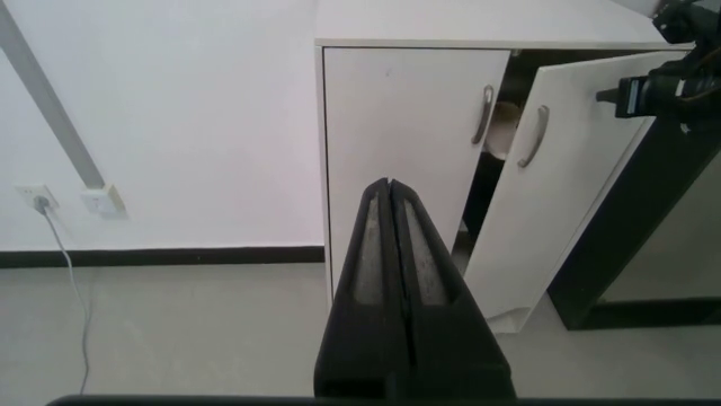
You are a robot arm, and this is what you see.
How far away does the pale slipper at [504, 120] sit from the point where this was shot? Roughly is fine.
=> Roughly 0.67 metres.
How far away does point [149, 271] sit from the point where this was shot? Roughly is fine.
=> Roughly 1.08 metres.
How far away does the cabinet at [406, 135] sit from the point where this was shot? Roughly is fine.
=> Roughly 0.54 metres.
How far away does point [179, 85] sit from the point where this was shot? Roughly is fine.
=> Roughly 0.74 metres.
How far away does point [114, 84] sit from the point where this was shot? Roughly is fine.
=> Roughly 0.73 metres.
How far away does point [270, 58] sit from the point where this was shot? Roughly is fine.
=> Roughly 0.71 metres.
